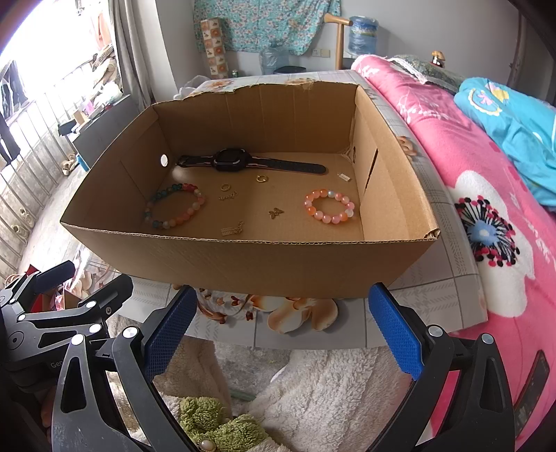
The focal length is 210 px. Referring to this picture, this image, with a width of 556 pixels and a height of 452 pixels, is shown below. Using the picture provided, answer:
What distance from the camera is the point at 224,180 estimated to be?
273 millimetres

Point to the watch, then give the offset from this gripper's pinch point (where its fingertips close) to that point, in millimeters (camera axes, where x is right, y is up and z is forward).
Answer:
[232, 161], offset (-69, 128, 144)

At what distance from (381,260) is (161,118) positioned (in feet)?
1.066

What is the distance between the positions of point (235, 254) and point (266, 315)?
95mm

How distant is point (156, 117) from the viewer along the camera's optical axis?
0.241 meters

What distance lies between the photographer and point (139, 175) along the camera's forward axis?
0.233 metres

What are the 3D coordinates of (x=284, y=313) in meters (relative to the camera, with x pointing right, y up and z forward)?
(0.001, -0.074, 0.179)

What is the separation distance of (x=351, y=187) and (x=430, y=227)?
0.169 meters

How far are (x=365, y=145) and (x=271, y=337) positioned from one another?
0.684 ft

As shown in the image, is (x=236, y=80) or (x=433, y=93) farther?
(x=236, y=80)

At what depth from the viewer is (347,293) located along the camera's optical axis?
0.533 feet

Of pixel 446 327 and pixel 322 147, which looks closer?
pixel 446 327

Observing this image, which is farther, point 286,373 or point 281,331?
point 286,373

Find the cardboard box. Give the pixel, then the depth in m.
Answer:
(243,264), 0.120 m

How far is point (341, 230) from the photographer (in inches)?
8.61

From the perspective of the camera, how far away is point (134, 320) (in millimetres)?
176

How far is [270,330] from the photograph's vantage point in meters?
0.171

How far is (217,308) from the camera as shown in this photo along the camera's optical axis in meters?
0.184

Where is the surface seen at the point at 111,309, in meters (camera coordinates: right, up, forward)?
(-0.105, -0.050, 0.092)
